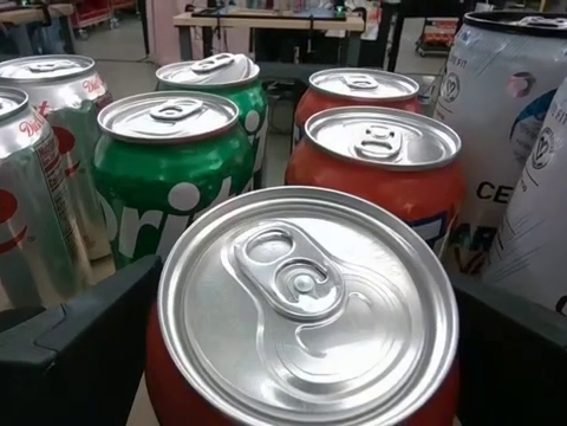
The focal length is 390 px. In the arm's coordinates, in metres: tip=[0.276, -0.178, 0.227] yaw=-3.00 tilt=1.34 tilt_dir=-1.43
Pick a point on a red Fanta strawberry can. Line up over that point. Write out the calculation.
Red Fanta strawberry can: pixel (305, 308)
Going straight down, the gripper lands at: (292, 274)
Error right in the image: about -0.001 m
Error up in the image: about -0.029 m
Image right, in the arm's axes = (cos(yaw), sin(yaw)) = (cos(-3.00), sin(-3.00)) = (-0.990, -0.141)
Image up, in the arm's axes = (-sin(yaw), cos(yaw)) = (0.141, -0.990)
Move = error right * image right + error up * image up = -0.001 * (-0.990, -0.141) + (-0.029) * (0.141, -0.990) = (-0.003, 0.029) m
Target = tip + move = (0.276, -0.178) + (-0.003, 0.029) = (0.273, -0.149) m
Length of the move = sqrt((-0.003)^2 + 0.029^2) = 0.029 m
Lined up before moving (within 0.02 m)? 0.029 >= 0.02, so no
